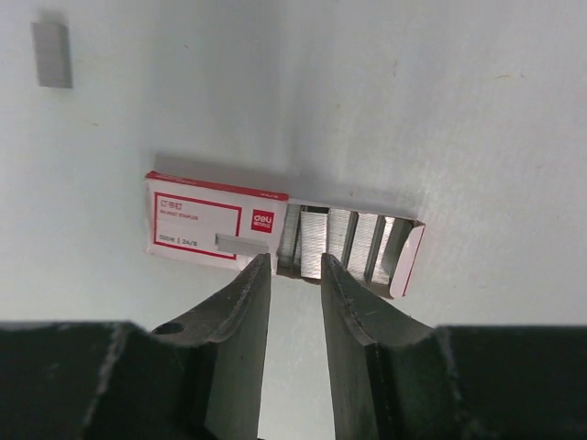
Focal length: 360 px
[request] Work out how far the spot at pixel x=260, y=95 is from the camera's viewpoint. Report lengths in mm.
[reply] 158 mm
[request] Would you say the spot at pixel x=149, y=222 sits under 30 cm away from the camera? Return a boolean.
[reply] True
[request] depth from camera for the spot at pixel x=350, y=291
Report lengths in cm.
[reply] 10.2 cm
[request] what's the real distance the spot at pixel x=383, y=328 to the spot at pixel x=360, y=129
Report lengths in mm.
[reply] 107 mm
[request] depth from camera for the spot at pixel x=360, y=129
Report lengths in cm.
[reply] 16.0 cm
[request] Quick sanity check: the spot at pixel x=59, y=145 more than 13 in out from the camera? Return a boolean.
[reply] False
